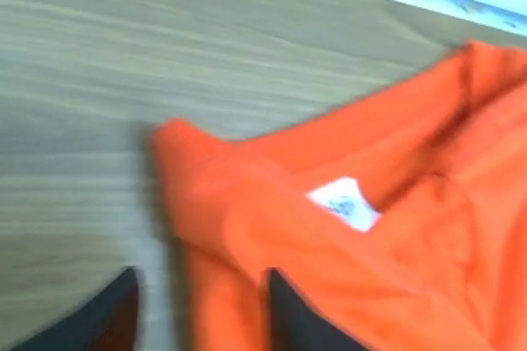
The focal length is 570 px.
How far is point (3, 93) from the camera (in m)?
0.181
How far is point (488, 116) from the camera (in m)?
0.246
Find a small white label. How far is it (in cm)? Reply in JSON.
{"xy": [340, 195], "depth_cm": 23.5}
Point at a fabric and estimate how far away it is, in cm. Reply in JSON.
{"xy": [439, 289], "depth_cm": 24.6}
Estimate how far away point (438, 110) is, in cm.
25.6
